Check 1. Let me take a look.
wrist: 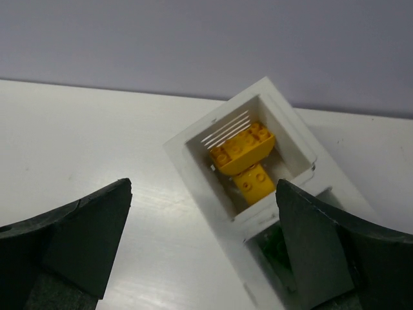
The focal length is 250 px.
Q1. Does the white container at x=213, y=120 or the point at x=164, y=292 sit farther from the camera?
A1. the point at x=164, y=292

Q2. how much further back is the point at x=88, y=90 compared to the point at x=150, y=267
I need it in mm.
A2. approximately 83 millimetres

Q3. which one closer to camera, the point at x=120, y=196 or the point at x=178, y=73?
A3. the point at x=120, y=196

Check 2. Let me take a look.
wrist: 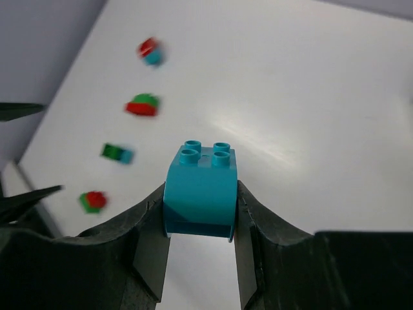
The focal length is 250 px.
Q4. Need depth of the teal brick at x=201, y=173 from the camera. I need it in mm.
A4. approximately 126 millimetres

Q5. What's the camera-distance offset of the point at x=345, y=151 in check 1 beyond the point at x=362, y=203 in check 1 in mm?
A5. approximately 133 millimetres

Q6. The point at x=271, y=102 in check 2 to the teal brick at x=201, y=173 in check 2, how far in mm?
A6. approximately 337 millimetres

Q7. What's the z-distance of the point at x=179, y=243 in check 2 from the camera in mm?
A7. approximately 460 millimetres

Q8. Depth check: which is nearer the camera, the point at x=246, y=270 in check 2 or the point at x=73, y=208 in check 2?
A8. the point at x=246, y=270 in check 2

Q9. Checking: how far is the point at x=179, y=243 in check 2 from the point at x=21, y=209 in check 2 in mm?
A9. approximately 261 millimetres

